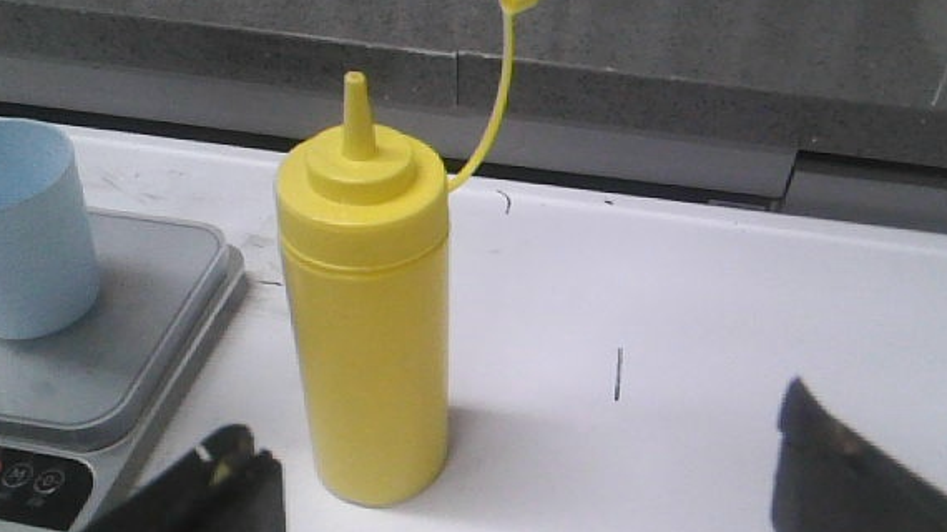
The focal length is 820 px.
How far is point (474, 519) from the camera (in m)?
0.370
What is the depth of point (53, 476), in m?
0.351
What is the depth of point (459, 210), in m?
0.547
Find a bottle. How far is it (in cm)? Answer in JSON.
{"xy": [363, 190], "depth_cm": 27.2}
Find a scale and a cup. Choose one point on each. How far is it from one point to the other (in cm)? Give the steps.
Scale: at (77, 401), depth: about 36.3 cm
Cup: at (37, 246), depth: about 35.1 cm
Offset across the image: about 6.9 cm
Depth offset = 36.3 - 35.1 = 1.2 cm
Total distance = sqrt(offset across the image^2 + depth offset^2) = sqrt(6.9^2 + 1.2^2) = 7.0 cm
